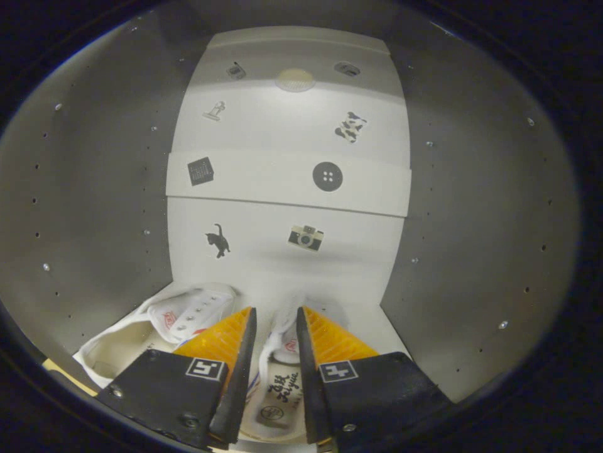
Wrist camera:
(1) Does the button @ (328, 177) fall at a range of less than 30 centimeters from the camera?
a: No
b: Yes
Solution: b
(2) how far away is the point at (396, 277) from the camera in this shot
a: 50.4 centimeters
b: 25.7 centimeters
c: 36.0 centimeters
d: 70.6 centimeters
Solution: b
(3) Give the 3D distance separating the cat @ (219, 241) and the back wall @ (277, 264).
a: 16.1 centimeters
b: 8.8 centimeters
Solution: b
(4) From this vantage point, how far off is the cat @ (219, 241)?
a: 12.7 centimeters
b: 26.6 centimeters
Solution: b
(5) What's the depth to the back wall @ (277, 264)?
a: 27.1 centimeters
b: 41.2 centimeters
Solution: a
